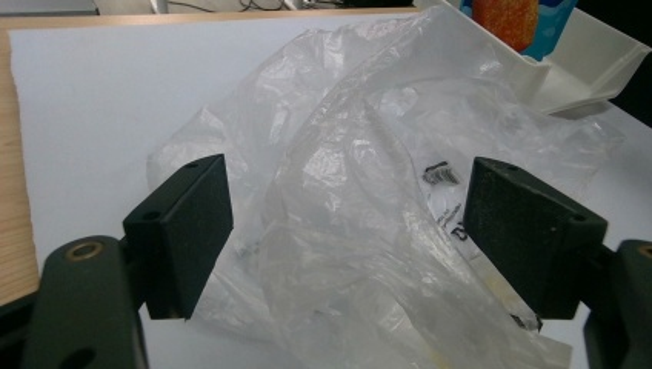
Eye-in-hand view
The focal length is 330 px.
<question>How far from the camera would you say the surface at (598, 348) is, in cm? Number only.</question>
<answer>6.4</answer>
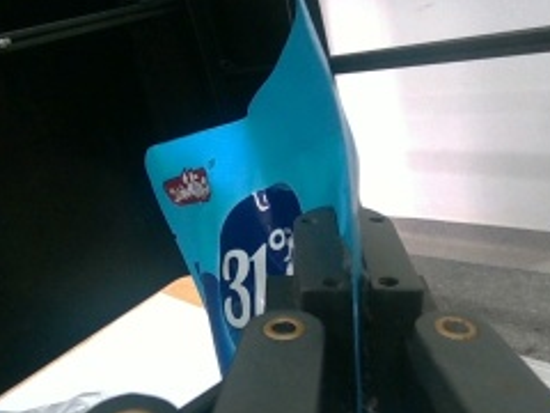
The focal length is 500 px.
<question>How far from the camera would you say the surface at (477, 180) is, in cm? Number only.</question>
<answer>166.1</answer>
